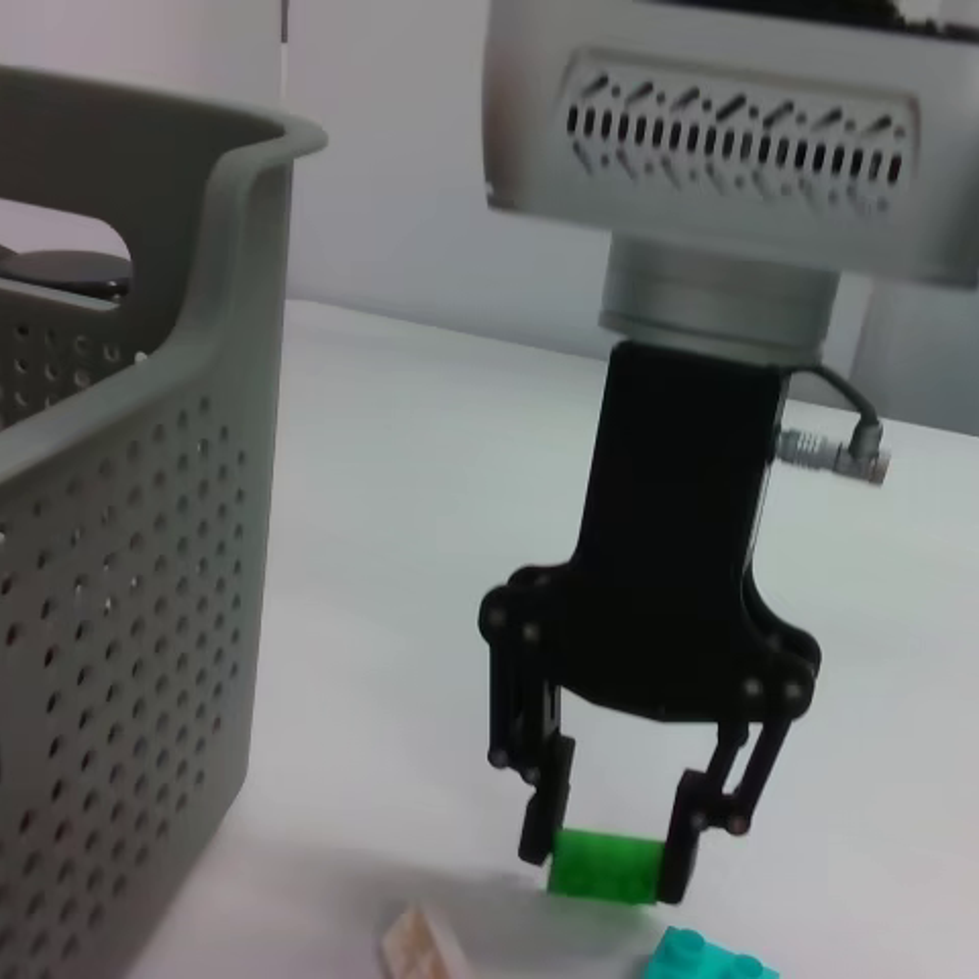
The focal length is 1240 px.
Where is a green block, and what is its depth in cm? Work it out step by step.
Pixel: (602, 865)
Opposite edges: (554, 860), (659, 874)
Size in the image = √((659 − 554)² + (874 − 860)²) = 106 px
Physical size ≈ 2.9 cm
Depth = focal length × physical size ÷ size in the image = 1240 × 2.9 ÷ 106 = 33.9 cm
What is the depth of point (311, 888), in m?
0.341
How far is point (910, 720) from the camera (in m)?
0.458
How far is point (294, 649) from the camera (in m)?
0.449
